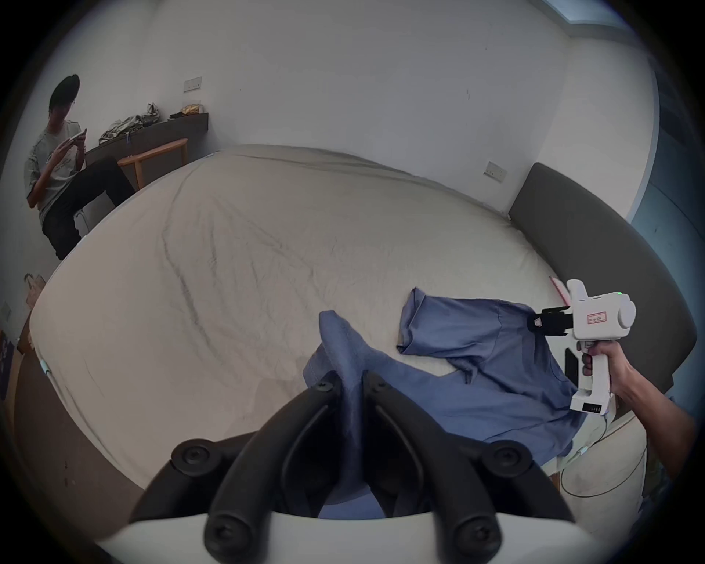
The point at (276, 421) or the point at (283, 259): which one is nearer the camera?
Answer:
It's the point at (276, 421).
Which one is closer to the lens, the point at (373, 340) or the point at (210, 149), in this image?
Answer:
The point at (373, 340).
the point at (489, 248) further from lens than the point at (470, 290)
Return a boolean.
Answer:
true
How far would I have to move to get from the point at (210, 149) to the point at (373, 340) in a straight line?
Answer:
Roughly 165.1 centimeters.
Tell me the distance between the camera and the point at (447, 113).
Answer:
That's 87.2 centimeters.
Distance from the point at (447, 113) to the point at (470, 290)?
Answer:
Close to 112.7 centimeters.
Estimate the distance that separates the point at (276, 421) and the point at (489, 248).
Answer:
~84.1 centimeters
